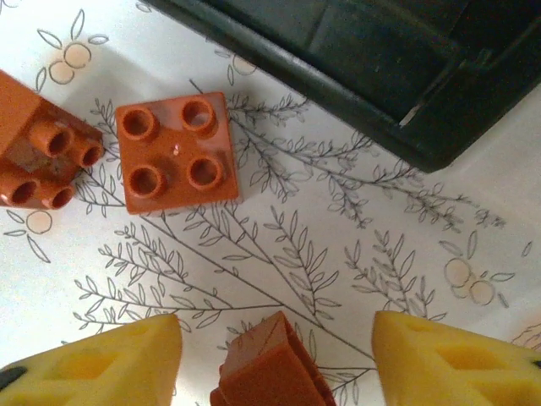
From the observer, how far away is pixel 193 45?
0.115 metres

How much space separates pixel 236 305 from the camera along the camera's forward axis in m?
0.108

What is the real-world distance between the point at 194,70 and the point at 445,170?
93 millimetres

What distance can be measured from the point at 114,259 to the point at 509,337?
0.134m

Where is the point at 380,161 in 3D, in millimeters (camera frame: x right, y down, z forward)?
(37, -14, 113)

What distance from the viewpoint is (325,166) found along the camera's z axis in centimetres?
11.2

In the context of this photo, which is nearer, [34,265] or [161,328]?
[161,328]

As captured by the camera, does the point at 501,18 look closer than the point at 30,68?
Yes

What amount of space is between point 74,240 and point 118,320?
3.0cm

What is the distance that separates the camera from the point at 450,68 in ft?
0.229

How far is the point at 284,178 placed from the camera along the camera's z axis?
0.112m

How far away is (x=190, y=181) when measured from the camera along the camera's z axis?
87 millimetres

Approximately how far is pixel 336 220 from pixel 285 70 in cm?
5.1

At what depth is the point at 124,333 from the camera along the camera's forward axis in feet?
0.254

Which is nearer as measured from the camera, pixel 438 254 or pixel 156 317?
pixel 156 317

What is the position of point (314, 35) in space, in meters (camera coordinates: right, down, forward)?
(0.010, -0.040, 0.078)

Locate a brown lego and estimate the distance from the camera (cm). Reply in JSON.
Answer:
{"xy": [266, 368], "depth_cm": 7.7}

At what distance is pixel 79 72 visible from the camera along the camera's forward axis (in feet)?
0.373
